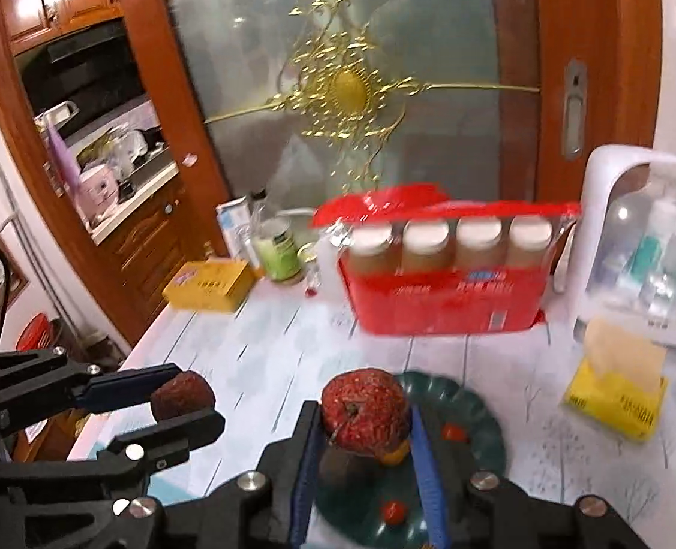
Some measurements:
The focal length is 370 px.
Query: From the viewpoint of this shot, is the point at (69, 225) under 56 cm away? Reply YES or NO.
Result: NO.
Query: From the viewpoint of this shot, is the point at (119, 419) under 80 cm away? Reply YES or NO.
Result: YES.
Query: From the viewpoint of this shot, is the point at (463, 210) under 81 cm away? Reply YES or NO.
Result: YES.
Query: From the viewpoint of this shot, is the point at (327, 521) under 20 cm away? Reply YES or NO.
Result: NO.
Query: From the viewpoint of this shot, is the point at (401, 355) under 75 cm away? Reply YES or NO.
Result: YES.
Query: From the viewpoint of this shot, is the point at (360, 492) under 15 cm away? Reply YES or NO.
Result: NO.
